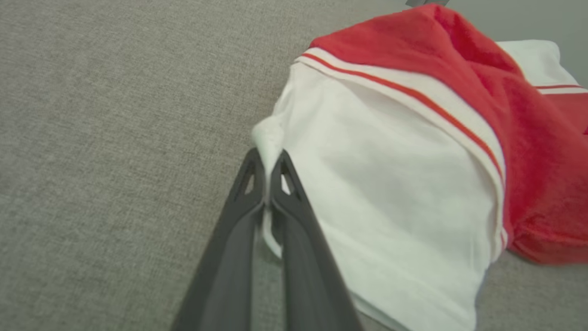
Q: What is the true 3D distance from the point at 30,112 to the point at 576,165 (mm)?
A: 239 millimeters
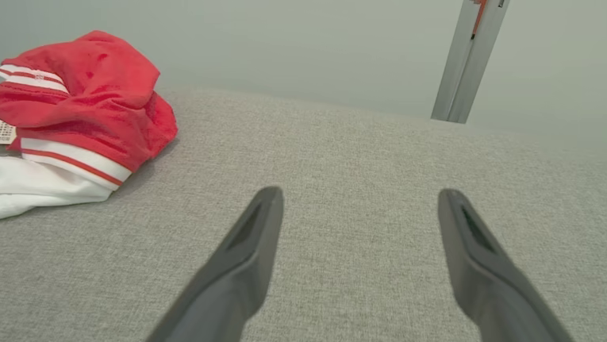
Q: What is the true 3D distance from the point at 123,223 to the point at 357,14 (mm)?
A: 560 millimeters
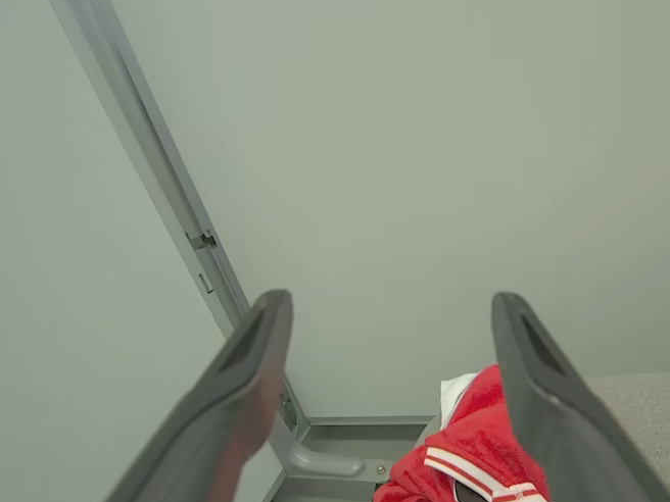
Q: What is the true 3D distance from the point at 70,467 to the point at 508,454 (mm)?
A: 509 millimeters
